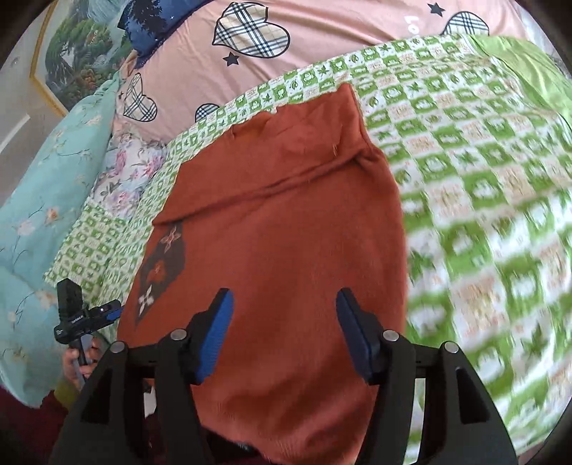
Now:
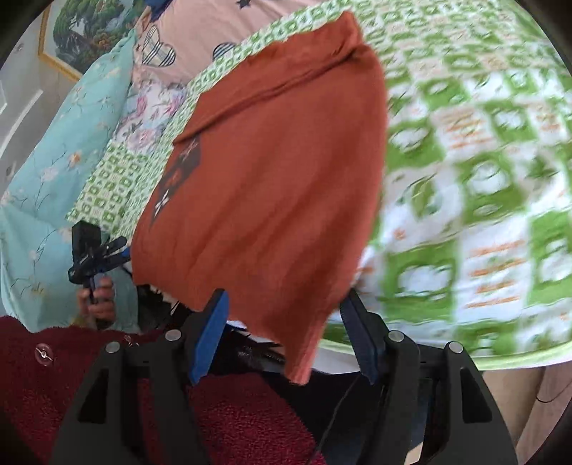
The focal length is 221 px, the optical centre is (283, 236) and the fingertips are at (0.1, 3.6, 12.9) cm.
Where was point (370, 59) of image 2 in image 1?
[381, 171]
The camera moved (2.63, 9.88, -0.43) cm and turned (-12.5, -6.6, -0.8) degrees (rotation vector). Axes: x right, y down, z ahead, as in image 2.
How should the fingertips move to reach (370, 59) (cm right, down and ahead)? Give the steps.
Same point in image 1: (381, 171)
Lens distortion: too large to triangulate
Depth by eye ≈ 17.4 cm
Right of the camera ≈ 9.8 cm
Down from the camera ≈ -19.9 cm
Offset = (right, down, depth) - fingertips = (9.8, -19.9, 17.4) - (0.1, 3.6, 12.9) = (9.7, -23.5, 4.5) cm
If I closed now, would that point be between the fingertips? no
